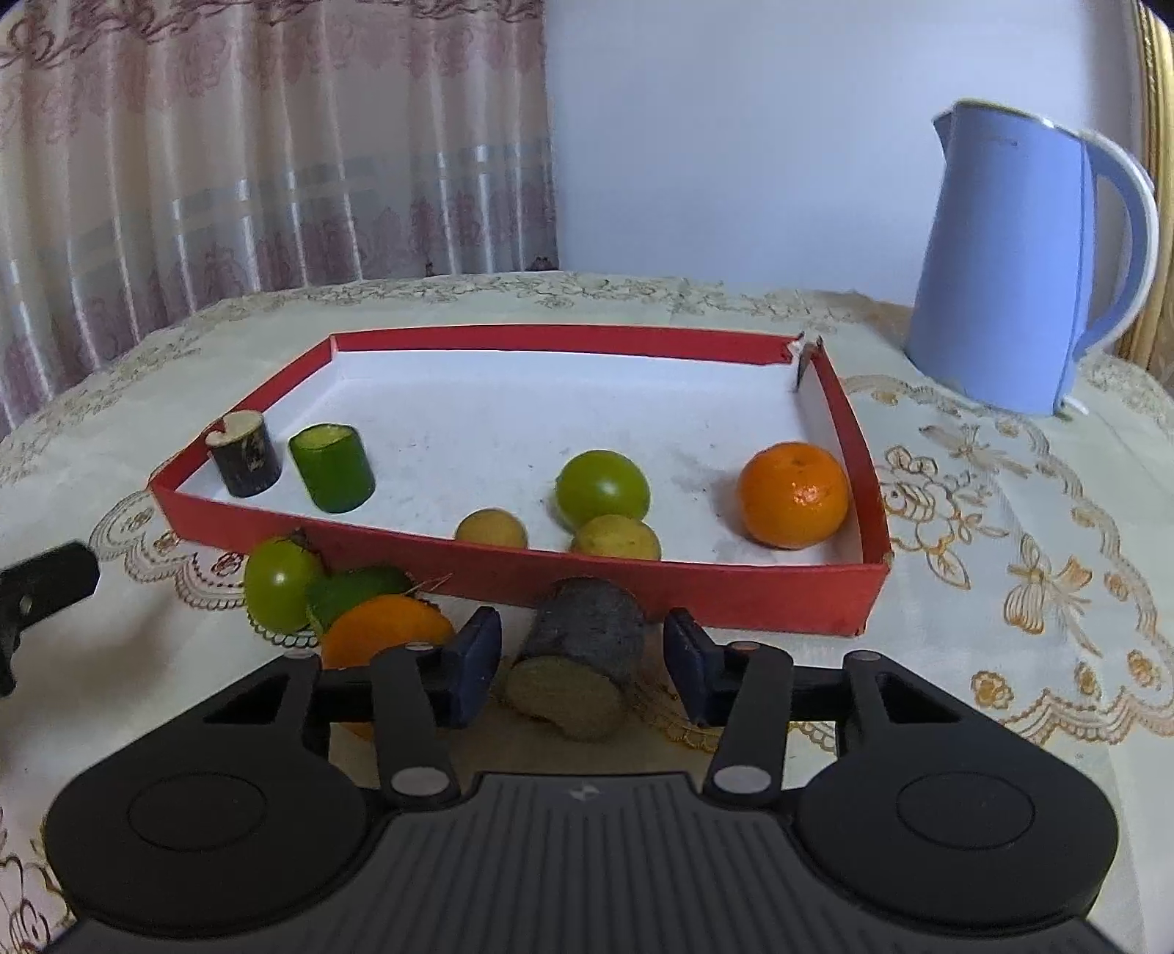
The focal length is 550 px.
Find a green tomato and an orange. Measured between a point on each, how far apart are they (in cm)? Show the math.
Green tomato: at (601, 481), depth ≈ 20.3 cm
Orange: at (792, 488), depth ≈ 19.5 cm
Gap in the image plane ≈ 7.1 cm
Depth gap = 20.3 - 19.5 = 0.8 cm
Distance = sqrt(gap in the image plane^2 + depth gap^2) = sqrt(7.1^2 + 0.8^2) = 7.1 cm
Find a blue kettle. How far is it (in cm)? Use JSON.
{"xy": [1000, 329], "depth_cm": 30.0}
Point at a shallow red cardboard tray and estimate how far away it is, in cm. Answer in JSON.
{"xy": [825, 597], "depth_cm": 16.1}
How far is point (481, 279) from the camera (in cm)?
57.3
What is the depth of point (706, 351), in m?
0.32
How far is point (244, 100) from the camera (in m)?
0.61
